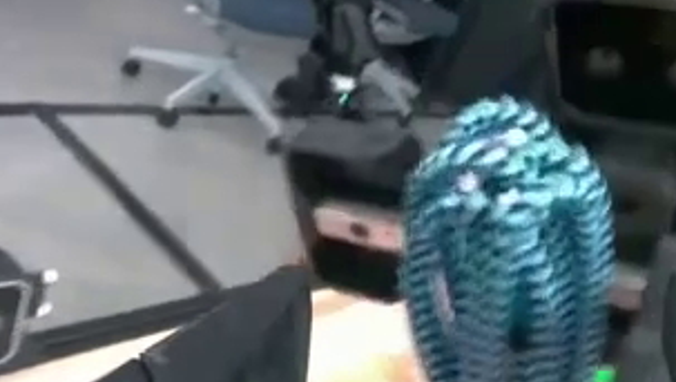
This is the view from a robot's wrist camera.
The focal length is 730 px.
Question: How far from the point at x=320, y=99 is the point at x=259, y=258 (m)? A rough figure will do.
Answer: My estimate is 1.46 m.

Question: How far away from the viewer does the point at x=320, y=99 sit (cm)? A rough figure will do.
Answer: I'd say 76 cm.

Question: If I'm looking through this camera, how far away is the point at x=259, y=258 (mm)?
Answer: 2179 mm.

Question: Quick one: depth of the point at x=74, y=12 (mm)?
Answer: Around 3322 mm.

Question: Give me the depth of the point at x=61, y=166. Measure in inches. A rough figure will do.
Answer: Depth: 87 in.

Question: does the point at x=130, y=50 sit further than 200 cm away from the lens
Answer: Yes

